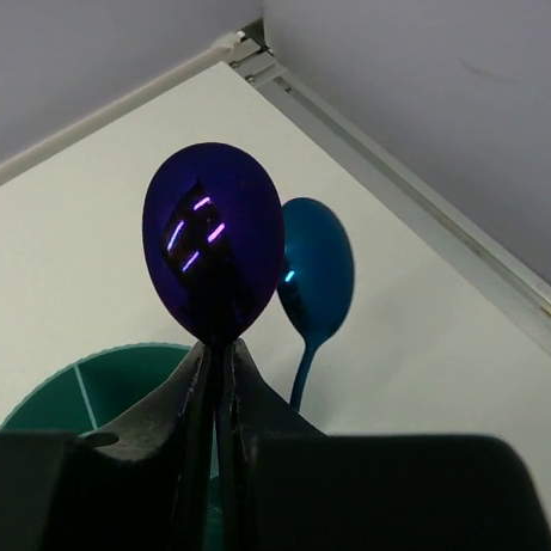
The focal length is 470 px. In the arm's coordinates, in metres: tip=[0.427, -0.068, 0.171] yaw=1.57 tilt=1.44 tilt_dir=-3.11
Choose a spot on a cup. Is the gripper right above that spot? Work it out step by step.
Cup: at (93, 383)
Spot straight below the gripper: (221, 351)
Error right in the picture ≈ -0.070 m
Error up in the picture ≈ 0.014 m, after correcting for the viewing angle (in raw pixels, the point is below the landing spot)
Picture right, in the arm's axes = (cos(yaw), sin(yaw)) = (cos(1.57), sin(1.57)) = (0.001, 1.000)
Picture up, in the arm's axes = (-sin(yaw), cos(yaw)) = (-1.000, 0.001)
Move = error right * picture right + error up * picture up = -0.070 * (0.001, 1.000) + 0.014 * (-1.000, 0.001) = (-0.014, -0.070) m
New position = tip + move = (0.427, -0.068) + (-0.014, -0.070) = (0.413, -0.138) m
Distance to move = sqrt((-0.014)^2 + (-0.070)^2) = 0.071 m
Lined up (within 0.02 m)? 0.071 >= 0.02, so no
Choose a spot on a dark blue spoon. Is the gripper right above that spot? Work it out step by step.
Dark blue spoon: at (213, 245)
Spot straight below the gripper: (221, 351)
Error right in the picture ≈ 0.006 m
Error up in the picture ≈ 0.013 m
Picture right, in the arm's axes = (cos(yaw), sin(yaw)) = (cos(1.57), sin(1.57)) = (0.001, 1.000)
Picture up, in the arm's axes = (-sin(yaw), cos(yaw)) = (-1.000, 0.001)
Move = error right * picture right + error up * picture up = 0.006 * (0.001, 1.000) + 0.013 * (-1.000, 0.001) = (-0.013, 0.006) m
New position = tip + move = (0.427, -0.068) + (-0.013, 0.006) = (0.414, -0.062) m
Distance to move = sqrt((-0.013)^2 + 0.006^2) = 0.014 m
Lined up (within 0.02 m)? 0.014 < 0.02, so yes
